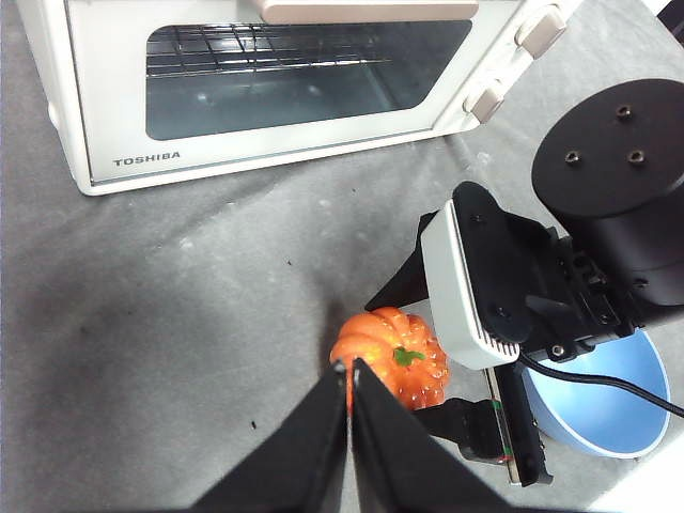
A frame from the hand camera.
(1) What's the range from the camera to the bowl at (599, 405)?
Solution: Its depth is about 40.7 cm.
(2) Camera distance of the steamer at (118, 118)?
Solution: Depth: 27.2 cm.
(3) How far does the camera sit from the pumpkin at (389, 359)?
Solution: The camera is 29.9 cm from the pumpkin at (389, 359).
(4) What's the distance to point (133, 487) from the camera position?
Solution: About 27.8 cm from the camera.
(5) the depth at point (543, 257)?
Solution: 25.6 cm.
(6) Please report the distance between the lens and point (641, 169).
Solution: Somewhere near 17.9 cm.
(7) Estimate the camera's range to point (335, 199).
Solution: Looks like 42.5 cm.
